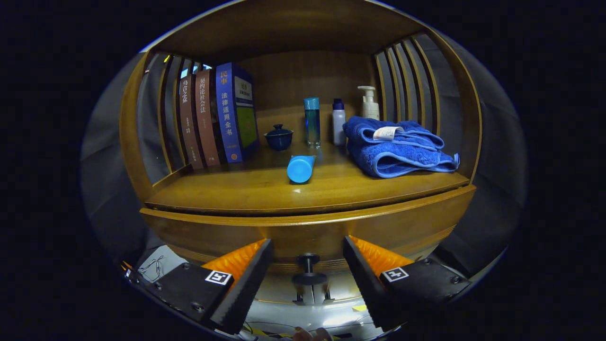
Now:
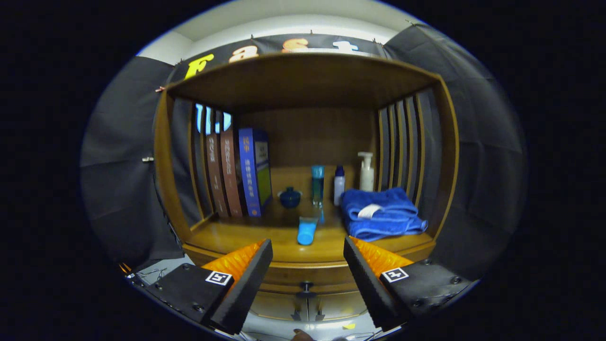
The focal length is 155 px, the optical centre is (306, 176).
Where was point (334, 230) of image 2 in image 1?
[339, 166]
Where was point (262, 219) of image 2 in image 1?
[245, 165]
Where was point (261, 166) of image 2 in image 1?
[242, 103]
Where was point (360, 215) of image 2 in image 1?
[377, 135]
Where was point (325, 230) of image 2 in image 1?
[326, 166]
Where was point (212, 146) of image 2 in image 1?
[186, 87]
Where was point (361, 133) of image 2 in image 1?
[359, 75]
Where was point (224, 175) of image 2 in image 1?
[198, 116]
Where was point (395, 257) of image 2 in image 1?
on the gripper
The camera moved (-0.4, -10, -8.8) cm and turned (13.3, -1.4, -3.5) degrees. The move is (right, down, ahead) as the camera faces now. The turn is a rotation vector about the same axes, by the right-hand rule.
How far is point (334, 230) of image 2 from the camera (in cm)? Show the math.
In image 1: (339, 166)
Lens distortion: too large to triangulate
Estimated depth: about 33.2 cm
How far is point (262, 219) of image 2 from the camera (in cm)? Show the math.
In image 1: (245, 165)
Lens distortion: too large to triangulate
Estimated depth: about 39.4 cm
